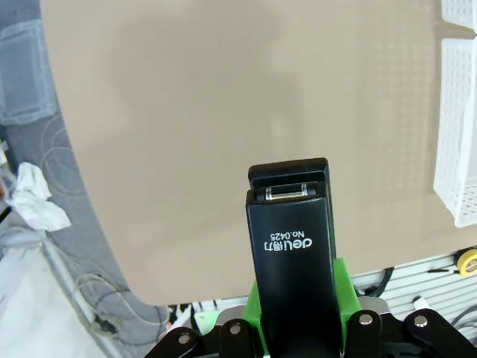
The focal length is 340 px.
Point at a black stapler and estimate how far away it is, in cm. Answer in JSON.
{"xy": [293, 281], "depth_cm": 11.1}
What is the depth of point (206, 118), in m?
0.34
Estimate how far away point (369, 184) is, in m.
0.40
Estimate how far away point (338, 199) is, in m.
0.41
